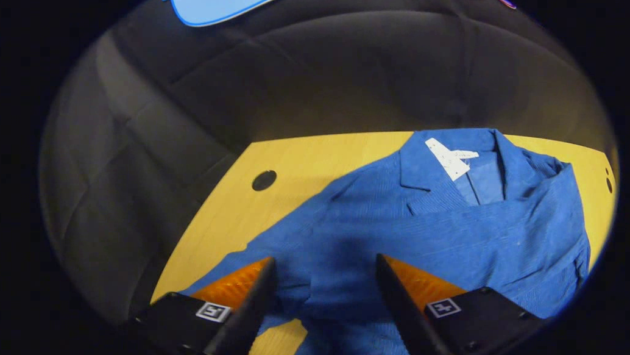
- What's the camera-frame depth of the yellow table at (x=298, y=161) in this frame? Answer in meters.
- Approximately 0.349 meters.
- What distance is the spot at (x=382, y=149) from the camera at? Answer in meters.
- 0.304 meters or so.
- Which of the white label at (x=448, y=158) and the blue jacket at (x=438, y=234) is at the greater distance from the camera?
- I think the white label.
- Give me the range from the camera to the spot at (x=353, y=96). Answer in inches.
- The depth is 11.7 inches.
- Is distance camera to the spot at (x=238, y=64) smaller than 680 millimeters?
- yes
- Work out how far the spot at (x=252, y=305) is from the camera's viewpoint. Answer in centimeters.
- Somewhere near 8.5 centimeters.
